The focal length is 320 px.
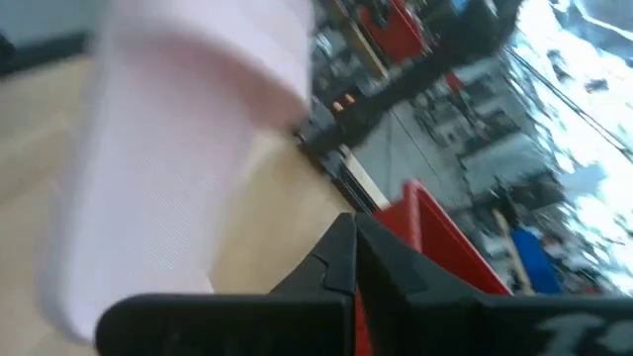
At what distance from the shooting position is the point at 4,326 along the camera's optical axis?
0.769 feet

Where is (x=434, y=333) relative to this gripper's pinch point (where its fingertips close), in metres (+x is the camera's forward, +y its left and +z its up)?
(-0.066, -0.005, -0.003)

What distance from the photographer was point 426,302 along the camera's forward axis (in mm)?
55

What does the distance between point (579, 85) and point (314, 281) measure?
5.326 metres

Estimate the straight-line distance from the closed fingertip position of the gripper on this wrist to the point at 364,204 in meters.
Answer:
0.716

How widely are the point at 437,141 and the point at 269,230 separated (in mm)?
4908

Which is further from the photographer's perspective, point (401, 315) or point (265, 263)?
point (265, 263)

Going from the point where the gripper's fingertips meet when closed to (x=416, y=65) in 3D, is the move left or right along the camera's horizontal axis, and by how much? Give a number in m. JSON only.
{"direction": "right", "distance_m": 0.166}

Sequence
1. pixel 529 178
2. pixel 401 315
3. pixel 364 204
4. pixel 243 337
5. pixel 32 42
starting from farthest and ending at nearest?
pixel 529 178 > pixel 364 204 > pixel 32 42 > pixel 401 315 > pixel 243 337

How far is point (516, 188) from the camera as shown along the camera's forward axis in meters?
4.111

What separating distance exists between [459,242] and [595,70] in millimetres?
4871

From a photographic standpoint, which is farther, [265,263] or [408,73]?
[408,73]

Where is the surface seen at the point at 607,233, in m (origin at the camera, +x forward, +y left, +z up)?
(3.591, -3.309, -0.642)

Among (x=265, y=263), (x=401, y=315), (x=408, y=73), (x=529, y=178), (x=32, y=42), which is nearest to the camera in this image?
(x=401, y=315)

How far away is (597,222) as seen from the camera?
3.670 meters

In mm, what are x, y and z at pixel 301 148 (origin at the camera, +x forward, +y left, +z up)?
(712, 35, 64)

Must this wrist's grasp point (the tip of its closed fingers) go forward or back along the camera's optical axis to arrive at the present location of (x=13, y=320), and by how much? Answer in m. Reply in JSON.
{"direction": "forward", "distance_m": 0.130}

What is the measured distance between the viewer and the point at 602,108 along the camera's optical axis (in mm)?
3895

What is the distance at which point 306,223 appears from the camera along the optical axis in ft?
1.984

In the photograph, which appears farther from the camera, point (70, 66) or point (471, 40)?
point (471, 40)

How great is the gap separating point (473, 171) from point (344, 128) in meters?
4.595

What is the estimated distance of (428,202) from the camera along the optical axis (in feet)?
1.821

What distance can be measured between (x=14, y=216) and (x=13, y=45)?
18.1 centimetres

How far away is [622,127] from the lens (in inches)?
147.70

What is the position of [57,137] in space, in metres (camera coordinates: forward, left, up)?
(0.317, 0.261, 0.040)

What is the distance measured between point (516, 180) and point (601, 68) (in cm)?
165.9

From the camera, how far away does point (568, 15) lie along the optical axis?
4.100 meters
